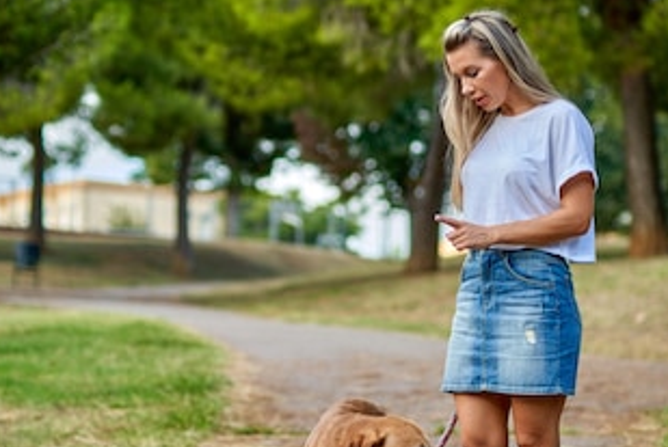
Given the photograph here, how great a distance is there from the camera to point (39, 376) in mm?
10672

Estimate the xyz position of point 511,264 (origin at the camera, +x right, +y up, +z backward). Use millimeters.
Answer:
(589, -136, -4292)

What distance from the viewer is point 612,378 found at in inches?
454

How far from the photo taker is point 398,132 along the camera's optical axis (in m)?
37.5

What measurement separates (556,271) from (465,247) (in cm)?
35

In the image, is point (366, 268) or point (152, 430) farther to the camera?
point (366, 268)

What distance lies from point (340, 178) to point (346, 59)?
1257cm

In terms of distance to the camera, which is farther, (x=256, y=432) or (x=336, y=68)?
(x=336, y=68)

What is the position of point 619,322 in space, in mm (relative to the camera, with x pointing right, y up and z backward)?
(3708, -1290, -16714)

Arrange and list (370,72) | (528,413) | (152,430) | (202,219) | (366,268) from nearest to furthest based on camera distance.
(528,413), (152,430), (370,72), (366,268), (202,219)

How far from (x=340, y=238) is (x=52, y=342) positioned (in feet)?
152

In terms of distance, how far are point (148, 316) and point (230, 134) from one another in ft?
66.0

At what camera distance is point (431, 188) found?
2651cm

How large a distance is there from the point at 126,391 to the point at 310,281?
2033 cm

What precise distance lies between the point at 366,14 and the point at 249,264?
20170 millimetres

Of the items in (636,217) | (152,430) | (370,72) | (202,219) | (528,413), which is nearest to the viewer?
(528,413)

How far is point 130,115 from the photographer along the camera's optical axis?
112 ft

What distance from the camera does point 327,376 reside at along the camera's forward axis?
11560 millimetres

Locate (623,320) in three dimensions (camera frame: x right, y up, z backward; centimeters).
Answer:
(377, -127, -1676)

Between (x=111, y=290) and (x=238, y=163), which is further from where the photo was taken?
(x=238, y=163)

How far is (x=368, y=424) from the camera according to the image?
4332 millimetres

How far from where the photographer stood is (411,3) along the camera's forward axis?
2166cm

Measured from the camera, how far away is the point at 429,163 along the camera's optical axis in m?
26.1
